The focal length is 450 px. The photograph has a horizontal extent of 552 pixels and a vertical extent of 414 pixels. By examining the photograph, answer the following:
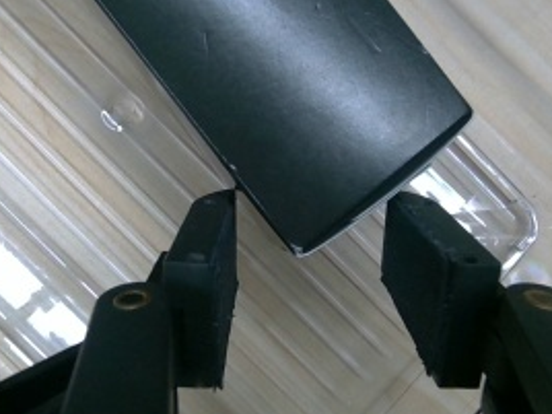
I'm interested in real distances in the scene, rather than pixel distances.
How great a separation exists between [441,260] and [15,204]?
126 millimetres

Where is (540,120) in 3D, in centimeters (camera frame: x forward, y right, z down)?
(16.0, 9.5, -3.1)

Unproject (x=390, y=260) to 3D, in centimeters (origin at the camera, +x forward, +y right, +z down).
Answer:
(9.6, 2.4, 1.1)

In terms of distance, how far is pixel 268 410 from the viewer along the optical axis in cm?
14.4

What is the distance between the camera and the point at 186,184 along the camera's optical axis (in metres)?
0.144

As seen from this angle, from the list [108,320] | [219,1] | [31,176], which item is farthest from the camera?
[31,176]

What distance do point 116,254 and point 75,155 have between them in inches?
1.34

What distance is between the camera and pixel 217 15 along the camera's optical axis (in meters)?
0.100

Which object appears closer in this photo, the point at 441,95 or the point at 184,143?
the point at 441,95

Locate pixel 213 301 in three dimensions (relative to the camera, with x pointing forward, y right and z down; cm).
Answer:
(7.2, -1.0, 1.5)

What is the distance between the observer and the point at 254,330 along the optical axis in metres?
0.145

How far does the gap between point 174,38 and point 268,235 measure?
2.74 inches

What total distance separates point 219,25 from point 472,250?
0.071 metres

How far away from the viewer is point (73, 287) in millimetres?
139

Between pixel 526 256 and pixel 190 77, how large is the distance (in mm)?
129

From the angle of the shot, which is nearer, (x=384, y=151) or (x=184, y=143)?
(x=384, y=151)

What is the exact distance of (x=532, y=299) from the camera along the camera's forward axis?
0.228ft

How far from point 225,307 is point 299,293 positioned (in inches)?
2.75

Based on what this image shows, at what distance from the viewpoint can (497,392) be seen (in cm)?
7.0

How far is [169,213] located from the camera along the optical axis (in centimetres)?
14.3

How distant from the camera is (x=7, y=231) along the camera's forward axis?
0.452ft

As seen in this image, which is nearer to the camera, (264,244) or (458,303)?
(458,303)

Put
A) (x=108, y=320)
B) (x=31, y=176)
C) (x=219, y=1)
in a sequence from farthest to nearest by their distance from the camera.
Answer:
(x=31, y=176), (x=219, y=1), (x=108, y=320)
